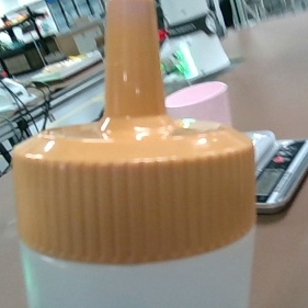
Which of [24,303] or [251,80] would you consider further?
[251,80]

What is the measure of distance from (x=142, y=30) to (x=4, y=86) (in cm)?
172.0

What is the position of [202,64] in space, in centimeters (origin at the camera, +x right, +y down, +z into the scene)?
(12.6, -23.2, 109.6)

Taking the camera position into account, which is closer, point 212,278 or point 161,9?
point 212,278

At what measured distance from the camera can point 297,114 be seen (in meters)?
0.66

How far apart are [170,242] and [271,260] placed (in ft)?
1.06

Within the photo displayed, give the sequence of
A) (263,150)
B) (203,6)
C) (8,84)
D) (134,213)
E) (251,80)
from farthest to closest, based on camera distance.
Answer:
1. (8,84)
2. (203,6)
3. (251,80)
4. (263,150)
5. (134,213)

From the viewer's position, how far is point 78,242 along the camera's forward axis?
0.248 ft

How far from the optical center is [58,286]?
0.263 ft

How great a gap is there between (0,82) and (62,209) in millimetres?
1751

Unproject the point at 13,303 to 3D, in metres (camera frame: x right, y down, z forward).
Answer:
(-0.148, 0.158, 0.457)

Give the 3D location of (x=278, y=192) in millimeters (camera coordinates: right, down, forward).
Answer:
(131, 40, 433)

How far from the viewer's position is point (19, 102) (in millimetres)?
1672

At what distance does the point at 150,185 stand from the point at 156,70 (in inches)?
1.22

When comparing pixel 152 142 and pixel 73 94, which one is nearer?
pixel 152 142

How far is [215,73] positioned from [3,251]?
0.73 metres

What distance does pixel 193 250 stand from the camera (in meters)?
0.07

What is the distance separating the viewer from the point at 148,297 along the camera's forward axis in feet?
0.25

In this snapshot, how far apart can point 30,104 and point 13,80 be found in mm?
149

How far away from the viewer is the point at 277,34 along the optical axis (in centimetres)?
131.2

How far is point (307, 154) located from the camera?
1.604 ft

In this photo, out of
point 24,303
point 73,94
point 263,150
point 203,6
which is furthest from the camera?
point 73,94

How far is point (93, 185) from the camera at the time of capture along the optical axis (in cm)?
7.3
